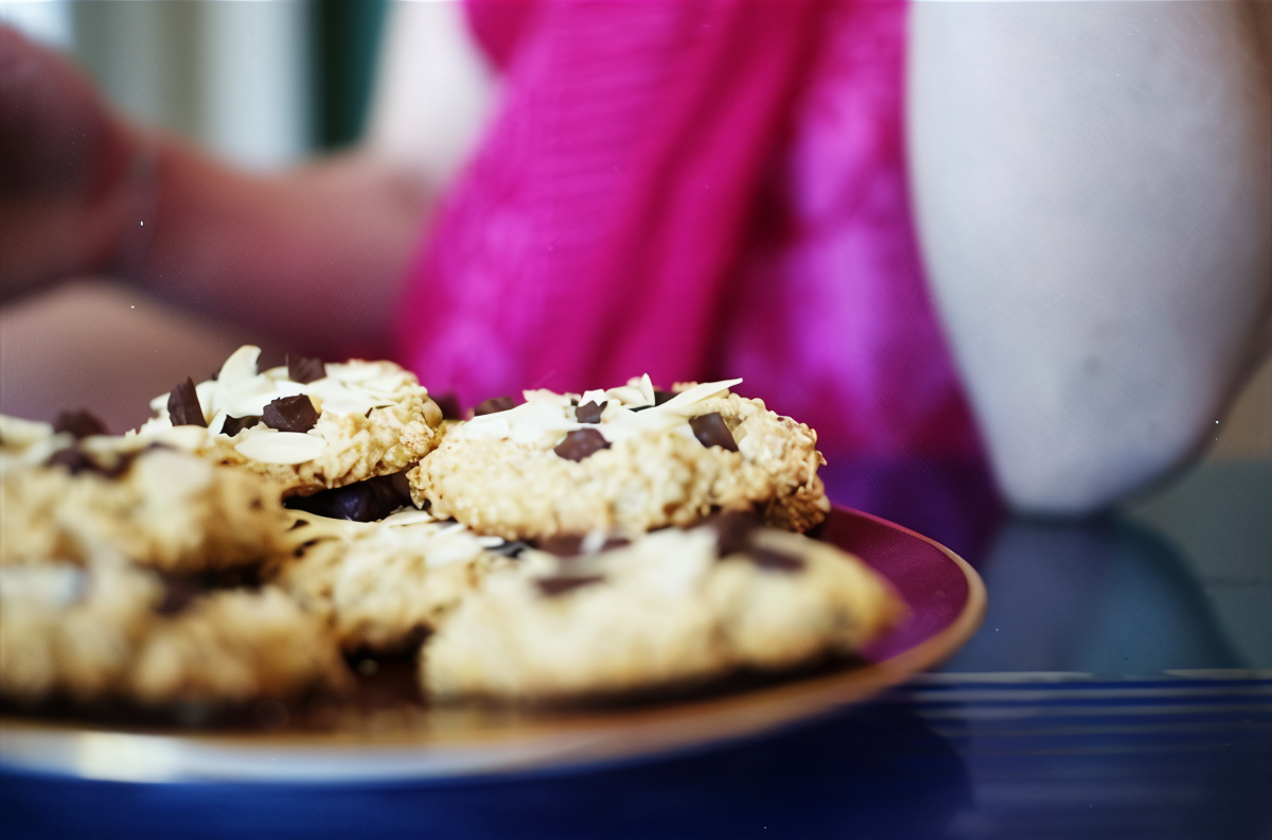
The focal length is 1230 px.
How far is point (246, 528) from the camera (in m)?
0.21
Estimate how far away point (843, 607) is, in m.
0.19
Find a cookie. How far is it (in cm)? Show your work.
Location: (656, 617)
Edge pixels: (424, 651), (885, 583)
Span in pixels = sqrt((885 - 424)**2 + (651 - 583)**2) = 466 px
Actual span ~ 7.2 cm
Depth = focal length * actual span / span in pixels = 1230 * 7.2 / 466 = 19.0 cm
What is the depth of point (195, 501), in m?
0.20
